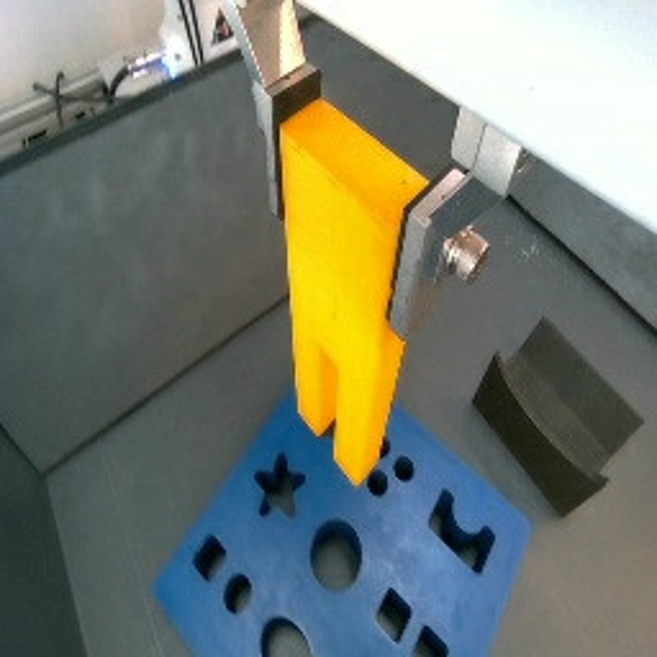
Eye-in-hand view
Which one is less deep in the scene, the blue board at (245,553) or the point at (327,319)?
The point at (327,319) is closest.
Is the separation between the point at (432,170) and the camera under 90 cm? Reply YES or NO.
YES.
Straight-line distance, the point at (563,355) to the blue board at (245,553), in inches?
roughly 14.3 in
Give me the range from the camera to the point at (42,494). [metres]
Estimated at 0.398 m.
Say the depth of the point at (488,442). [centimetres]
The point at (488,442) sits about 42.4 cm away.
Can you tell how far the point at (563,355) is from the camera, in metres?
Approximately 0.434 m.
